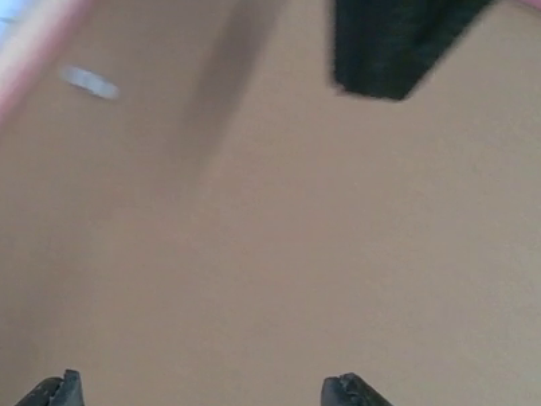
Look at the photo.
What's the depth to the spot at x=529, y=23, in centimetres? Depth: 27.5 cm.
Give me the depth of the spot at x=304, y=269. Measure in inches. The camera is 9.2 in from the spot at x=304, y=269.
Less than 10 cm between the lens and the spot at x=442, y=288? no
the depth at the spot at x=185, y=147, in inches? About 9.7 in from the camera.
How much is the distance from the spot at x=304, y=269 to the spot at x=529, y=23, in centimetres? I get 15.3 cm.
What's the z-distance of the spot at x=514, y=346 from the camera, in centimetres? It's 23.1 cm away.
